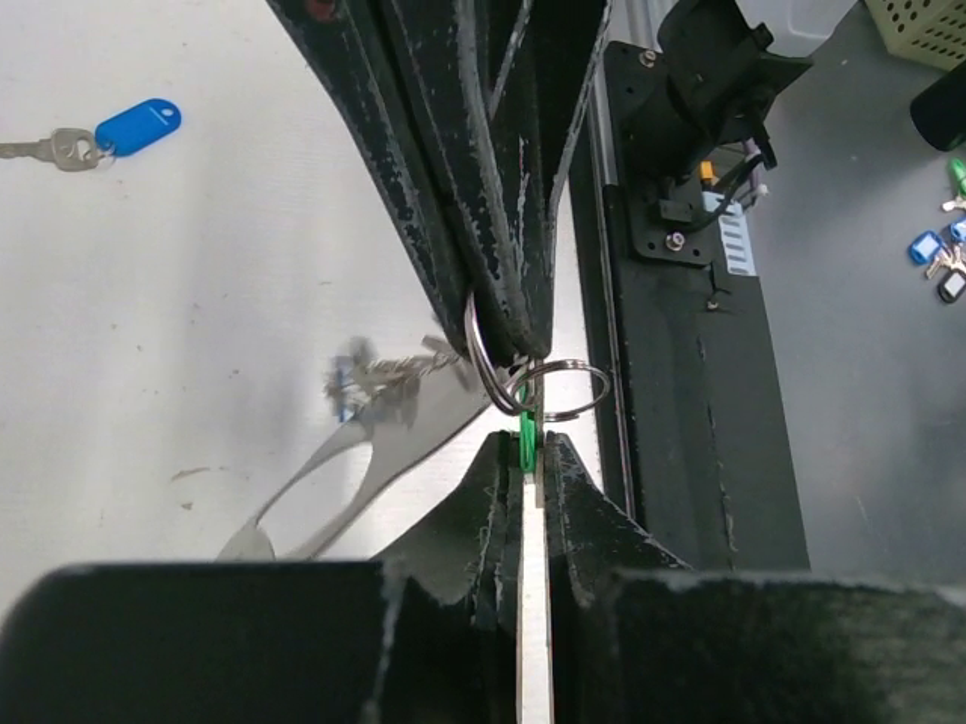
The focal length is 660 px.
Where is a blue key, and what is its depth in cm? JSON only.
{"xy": [150, 121], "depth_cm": 36.7}
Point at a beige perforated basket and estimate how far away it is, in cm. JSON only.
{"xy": [945, 44], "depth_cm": 69.5}
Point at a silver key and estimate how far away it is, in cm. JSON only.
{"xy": [56, 150], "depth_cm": 34.8}
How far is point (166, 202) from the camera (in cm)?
36.4
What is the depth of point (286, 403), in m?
0.35
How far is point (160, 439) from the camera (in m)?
0.33
